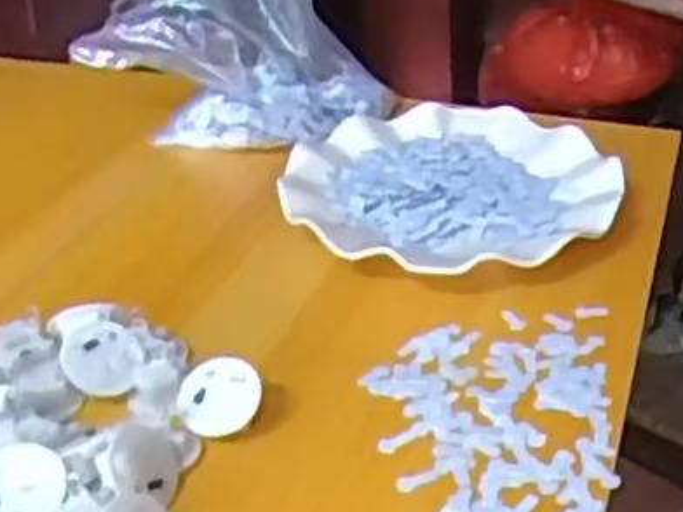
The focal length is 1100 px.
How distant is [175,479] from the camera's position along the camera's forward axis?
17.34 inches

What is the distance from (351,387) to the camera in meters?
0.49

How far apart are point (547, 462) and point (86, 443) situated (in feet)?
0.58

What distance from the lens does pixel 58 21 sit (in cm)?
86.0

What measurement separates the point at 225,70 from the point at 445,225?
0.19 m

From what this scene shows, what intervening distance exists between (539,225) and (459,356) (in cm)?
12.1

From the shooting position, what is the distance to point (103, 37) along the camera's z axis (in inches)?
27.74

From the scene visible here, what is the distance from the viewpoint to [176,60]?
701 millimetres

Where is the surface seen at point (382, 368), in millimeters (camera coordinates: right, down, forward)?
(19, 50, 498)

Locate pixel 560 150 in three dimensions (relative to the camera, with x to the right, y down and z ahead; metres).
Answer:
(0.130, -0.063, 0.647)

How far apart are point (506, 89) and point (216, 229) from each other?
0.64 metres

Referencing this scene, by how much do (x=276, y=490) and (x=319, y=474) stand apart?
17 mm

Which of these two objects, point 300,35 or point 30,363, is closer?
point 30,363

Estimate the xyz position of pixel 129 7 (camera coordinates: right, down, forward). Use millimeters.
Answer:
(-124, -151, 710)

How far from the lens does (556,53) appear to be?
44.79 inches

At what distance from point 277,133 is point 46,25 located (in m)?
0.26

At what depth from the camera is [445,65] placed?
4.579 feet

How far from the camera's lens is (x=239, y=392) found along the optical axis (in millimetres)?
465

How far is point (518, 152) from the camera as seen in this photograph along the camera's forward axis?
665 mm
